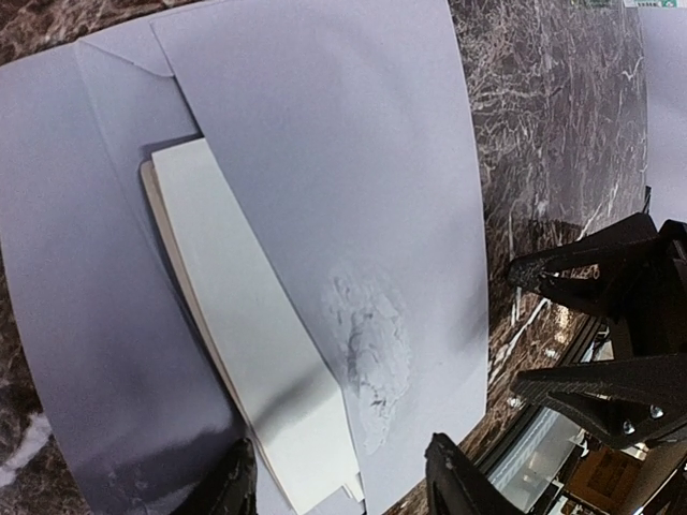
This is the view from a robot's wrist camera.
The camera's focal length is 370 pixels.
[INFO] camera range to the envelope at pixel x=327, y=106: 3.5in
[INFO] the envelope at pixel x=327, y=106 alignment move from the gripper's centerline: 0.2in left, 3.4in up
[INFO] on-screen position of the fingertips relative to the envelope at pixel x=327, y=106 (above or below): below
